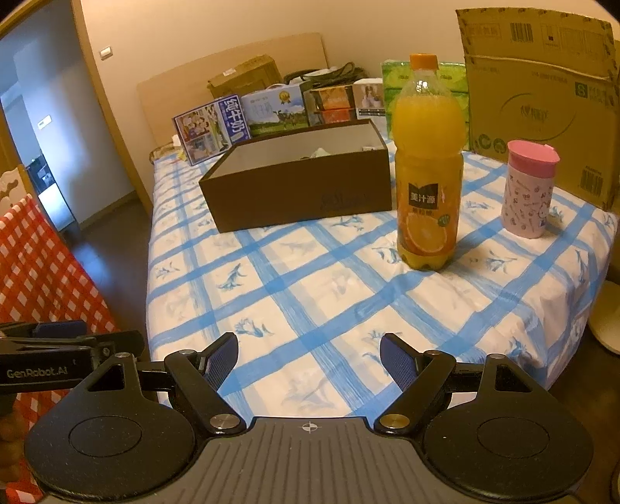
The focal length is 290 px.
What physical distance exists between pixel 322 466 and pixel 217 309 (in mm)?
373

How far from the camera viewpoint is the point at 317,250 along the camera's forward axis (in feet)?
1.487

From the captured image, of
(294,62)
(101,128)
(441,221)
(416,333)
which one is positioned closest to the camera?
(416,333)

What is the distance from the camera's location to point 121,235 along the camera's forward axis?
82.26 inches

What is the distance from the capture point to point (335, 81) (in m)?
1.411

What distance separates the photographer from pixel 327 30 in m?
1.553

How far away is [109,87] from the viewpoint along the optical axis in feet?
4.099

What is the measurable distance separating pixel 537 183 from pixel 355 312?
0.328 meters

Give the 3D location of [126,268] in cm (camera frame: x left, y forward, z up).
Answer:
(123.3, 167.5, -0.7)

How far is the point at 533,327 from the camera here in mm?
260

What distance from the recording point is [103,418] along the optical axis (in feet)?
0.167

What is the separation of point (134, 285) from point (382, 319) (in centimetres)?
163.9

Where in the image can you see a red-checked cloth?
(42,264)

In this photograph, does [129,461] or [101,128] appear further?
[101,128]

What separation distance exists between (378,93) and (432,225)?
66.7 cm

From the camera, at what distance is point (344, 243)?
0.453 m

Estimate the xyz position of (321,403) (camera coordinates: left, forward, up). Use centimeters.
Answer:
(-1.1, 26.3, -13.4)

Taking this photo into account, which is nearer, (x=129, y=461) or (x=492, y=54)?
(x=129, y=461)
